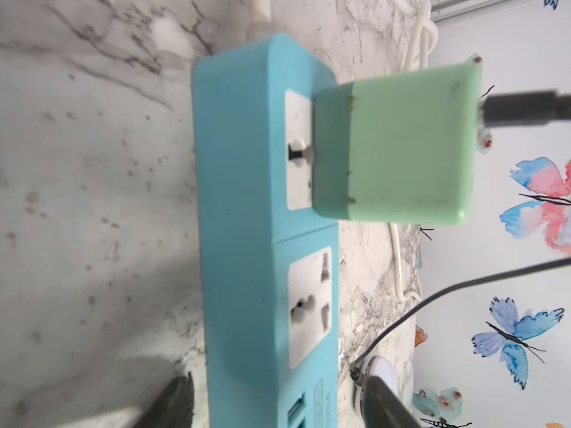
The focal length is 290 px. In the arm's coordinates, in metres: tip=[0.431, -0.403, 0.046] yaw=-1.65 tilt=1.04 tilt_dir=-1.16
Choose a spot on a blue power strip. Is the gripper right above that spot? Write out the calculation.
Blue power strip: pixel (247, 228)
Going straight down, the gripper lands at: (272, 388)
Error right in the image ~ -0.008 m
Error up in the image ~ 0.050 m
Image right, in the arm's axes = (cos(yaw), sin(yaw)) = (cos(-1.65), sin(-1.65)) = (-0.079, -0.997)
Image up, in the arm's axes = (-sin(yaw), cos(yaw)) = (0.997, -0.079)
Move = error right * image right + error up * image up = -0.008 * (-0.079, -0.997) + 0.050 * (0.997, -0.079) = (0.050, 0.004) m
New position = tip + move = (0.431, -0.403) + (0.050, 0.004) = (0.481, -0.399) m
Distance to move = sqrt(0.050**2 + 0.004**2) = 0.050 m
Lined up (within 0.02 m)? 0.050 >= 0.02, so no
